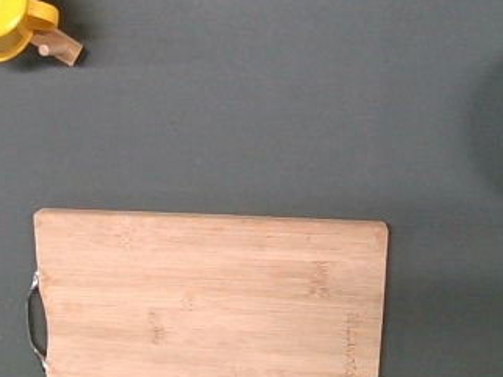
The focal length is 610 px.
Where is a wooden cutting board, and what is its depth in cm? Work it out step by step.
Position in the image: (214, 330)
Opposite edges: (48, 322), (380, 340)
Size in the image = √((380 - 48)² + (340 - 322)²) = 332 px
Physical size ≈ 32.3 cm
Depth = focal length · physical size / size in the image = 610 · 32.3 / 332 = 59.3 cm
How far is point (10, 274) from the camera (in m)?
0.610
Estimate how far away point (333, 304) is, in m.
0.554
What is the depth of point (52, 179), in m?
0.581
